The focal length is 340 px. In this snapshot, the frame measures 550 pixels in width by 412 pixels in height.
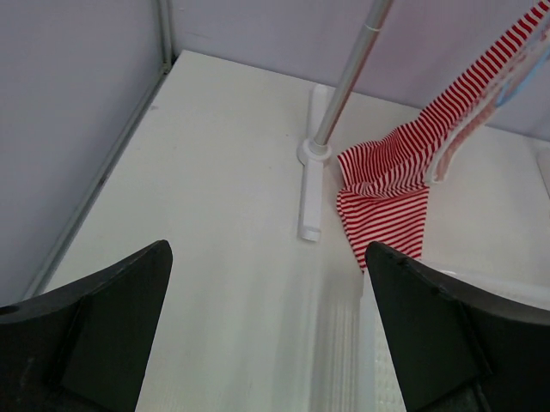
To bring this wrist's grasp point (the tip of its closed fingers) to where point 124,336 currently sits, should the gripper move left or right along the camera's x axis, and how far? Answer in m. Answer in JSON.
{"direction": "left", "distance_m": 0.046}

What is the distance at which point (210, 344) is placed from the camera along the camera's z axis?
0.421 meters

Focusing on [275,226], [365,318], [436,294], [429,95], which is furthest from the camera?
[429,95]

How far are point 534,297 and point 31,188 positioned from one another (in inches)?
26.05

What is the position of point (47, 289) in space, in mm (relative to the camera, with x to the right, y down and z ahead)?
(-294, 104, 425)

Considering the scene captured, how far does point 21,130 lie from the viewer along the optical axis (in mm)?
379

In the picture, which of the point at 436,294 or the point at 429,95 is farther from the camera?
the point at 429,95

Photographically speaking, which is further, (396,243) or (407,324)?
(396,243)

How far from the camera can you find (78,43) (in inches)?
17.45

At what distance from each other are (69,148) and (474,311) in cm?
54.0

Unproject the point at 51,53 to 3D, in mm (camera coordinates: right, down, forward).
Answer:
(-271, -188, 400)

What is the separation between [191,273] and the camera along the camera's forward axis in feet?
1.533

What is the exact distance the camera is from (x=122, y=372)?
0.338 feet

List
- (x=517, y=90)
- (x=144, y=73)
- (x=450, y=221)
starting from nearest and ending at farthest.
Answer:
(x=517, y=90) < (x=450, y=221) < (x=144, y=73)

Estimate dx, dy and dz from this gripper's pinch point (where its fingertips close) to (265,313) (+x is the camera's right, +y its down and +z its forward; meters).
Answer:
(-0.013, 0.122, 0.304)

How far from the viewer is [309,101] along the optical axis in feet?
2.317

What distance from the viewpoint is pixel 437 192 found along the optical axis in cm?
63.1

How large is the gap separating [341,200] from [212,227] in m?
0.213

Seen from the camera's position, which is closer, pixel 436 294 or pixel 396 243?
pixel 436 294

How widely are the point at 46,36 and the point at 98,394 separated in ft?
1.463

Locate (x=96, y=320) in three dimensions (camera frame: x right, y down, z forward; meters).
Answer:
(-0.048, 0.030, 0.088)

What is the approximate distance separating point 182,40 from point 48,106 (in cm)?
39.6

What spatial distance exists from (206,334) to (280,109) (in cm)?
45.4

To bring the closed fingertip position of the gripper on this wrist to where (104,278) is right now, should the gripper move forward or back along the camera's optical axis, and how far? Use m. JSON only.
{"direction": "back", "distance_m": 0.050}

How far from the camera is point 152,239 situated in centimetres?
48.5

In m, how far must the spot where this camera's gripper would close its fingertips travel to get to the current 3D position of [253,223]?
0.379

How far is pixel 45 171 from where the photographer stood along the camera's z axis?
0.438 metres
